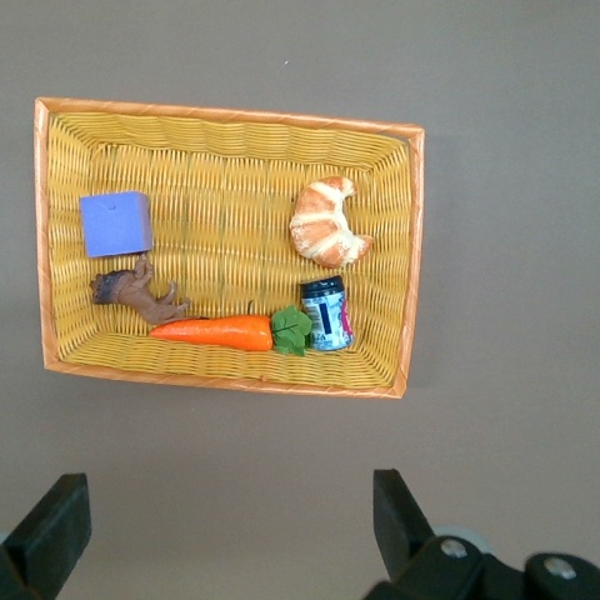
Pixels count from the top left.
Hey, is the purple block within 20 centimeters of your fingertips right now? (yes/no)
Answer:
no
Tell me the gap between the fingertips and the yellow basket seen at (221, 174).
Answer:
43.7 centimeters
